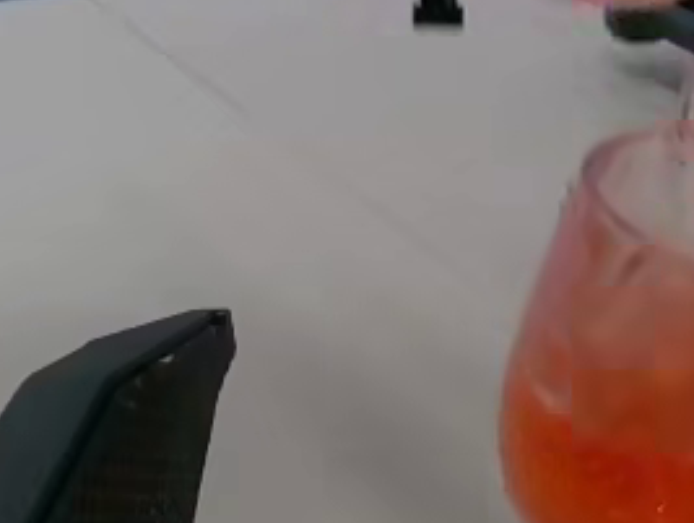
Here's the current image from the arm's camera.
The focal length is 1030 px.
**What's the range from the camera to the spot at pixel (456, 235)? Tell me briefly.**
The camera is 48.0 centimetres from the spot at pixel (456, 235).

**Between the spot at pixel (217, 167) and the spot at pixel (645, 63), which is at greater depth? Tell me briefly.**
It's the spot at pixel (645, 63).

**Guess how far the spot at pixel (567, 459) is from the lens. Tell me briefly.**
Estimated at 18.0 centimetres.

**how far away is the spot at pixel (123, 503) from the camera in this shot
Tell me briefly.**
7.8 centimetres or so.

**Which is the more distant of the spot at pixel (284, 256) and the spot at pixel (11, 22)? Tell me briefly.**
It's the spot at pixel (11, 22).

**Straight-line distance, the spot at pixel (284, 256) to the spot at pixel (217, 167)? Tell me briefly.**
roughly 8.5 centimetres

